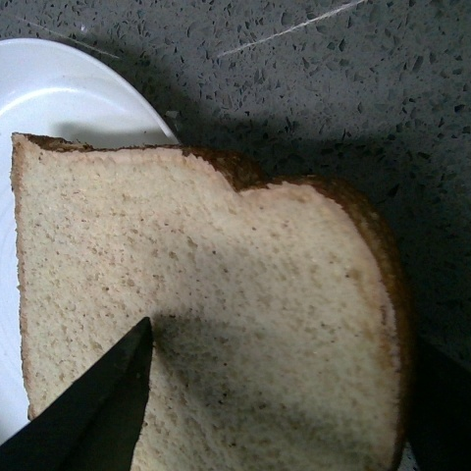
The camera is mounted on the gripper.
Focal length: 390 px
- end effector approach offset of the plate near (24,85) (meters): 0.078
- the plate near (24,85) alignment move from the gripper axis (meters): left by 0.084, up by 0.047
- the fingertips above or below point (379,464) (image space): above
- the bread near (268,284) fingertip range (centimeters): 2.5
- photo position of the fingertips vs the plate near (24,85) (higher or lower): lower
